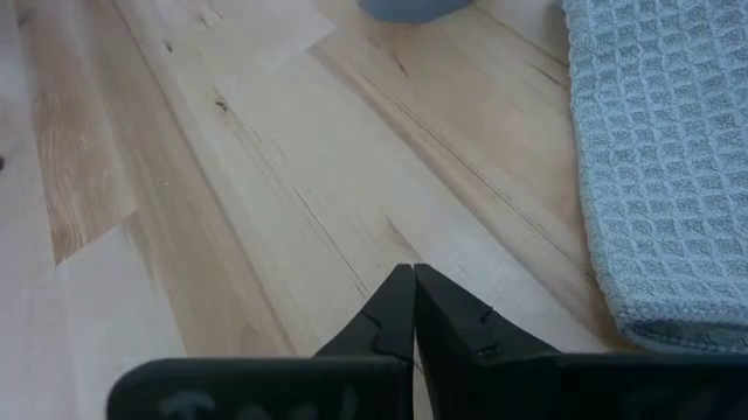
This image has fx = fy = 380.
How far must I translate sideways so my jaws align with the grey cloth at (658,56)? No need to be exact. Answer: right 9 cm
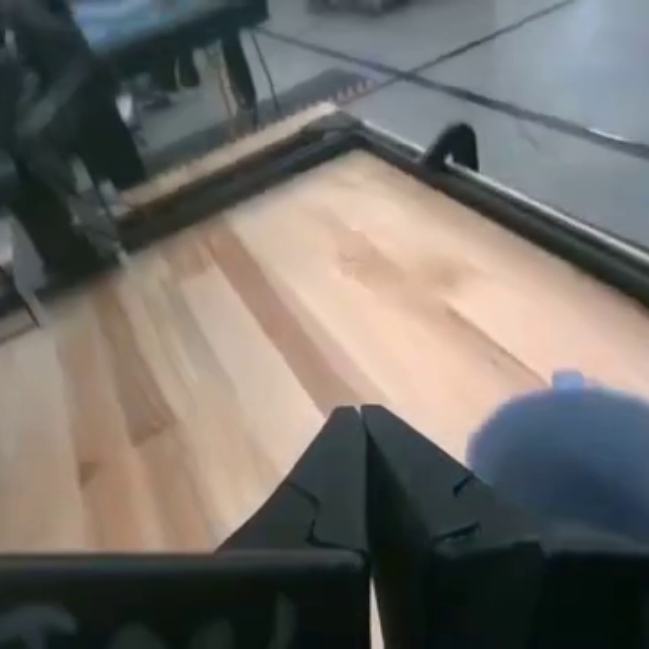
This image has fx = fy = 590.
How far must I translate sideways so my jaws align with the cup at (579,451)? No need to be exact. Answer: right 12 cm
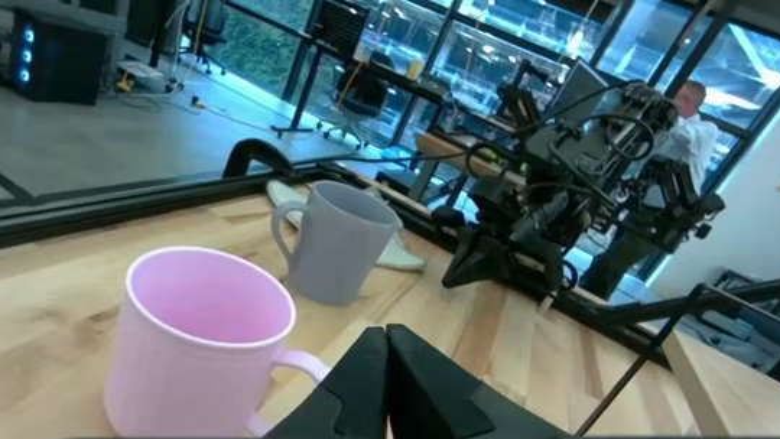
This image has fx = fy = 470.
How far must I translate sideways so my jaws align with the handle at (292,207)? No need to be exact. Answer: left 5 cm
